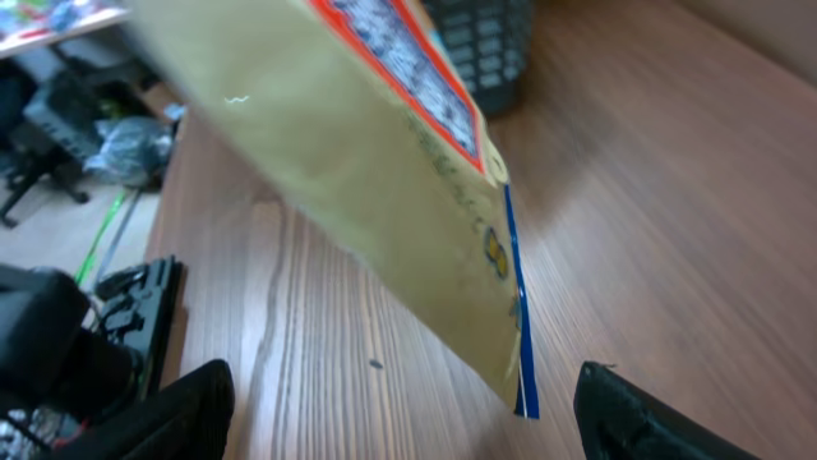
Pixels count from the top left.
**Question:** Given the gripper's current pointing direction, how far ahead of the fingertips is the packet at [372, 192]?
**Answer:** Approx. 2.7 centimetres.

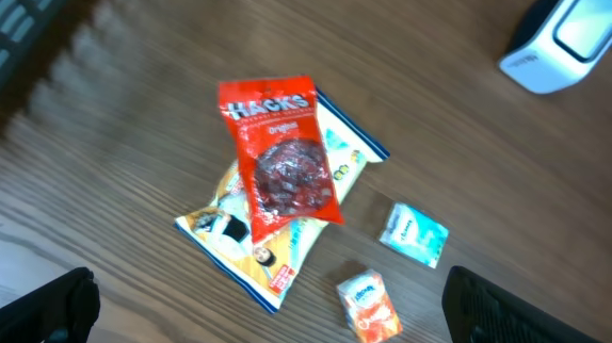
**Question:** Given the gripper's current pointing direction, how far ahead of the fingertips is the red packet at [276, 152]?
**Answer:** Approx. 24.0 centimetres.

